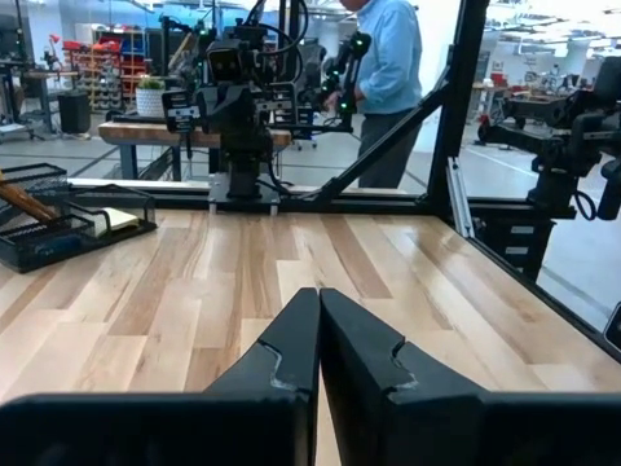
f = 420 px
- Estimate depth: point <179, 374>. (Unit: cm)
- 34.4 cm.
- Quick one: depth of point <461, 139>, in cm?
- 75.8 cm.
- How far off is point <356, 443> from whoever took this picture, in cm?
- 7.5 cm.
